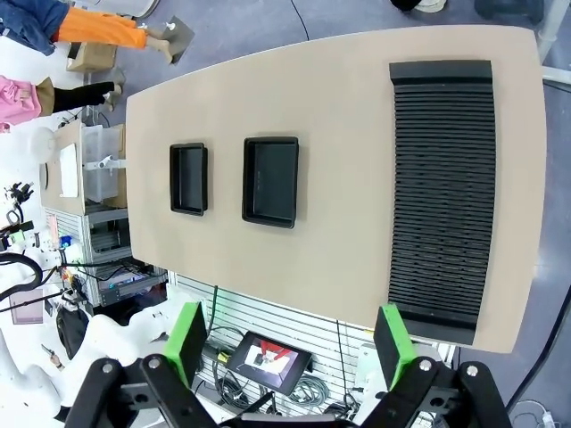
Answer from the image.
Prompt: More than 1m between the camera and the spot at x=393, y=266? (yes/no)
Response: No

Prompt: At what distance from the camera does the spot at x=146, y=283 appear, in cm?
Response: I'd say 219.8cm.

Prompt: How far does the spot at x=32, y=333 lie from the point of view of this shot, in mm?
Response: 2313mm, roughly.

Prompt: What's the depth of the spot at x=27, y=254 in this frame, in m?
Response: It's roughly 2.060m from the lens.

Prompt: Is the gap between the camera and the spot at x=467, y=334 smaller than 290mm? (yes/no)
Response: No

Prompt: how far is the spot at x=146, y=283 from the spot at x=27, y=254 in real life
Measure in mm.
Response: roughly 1167mm

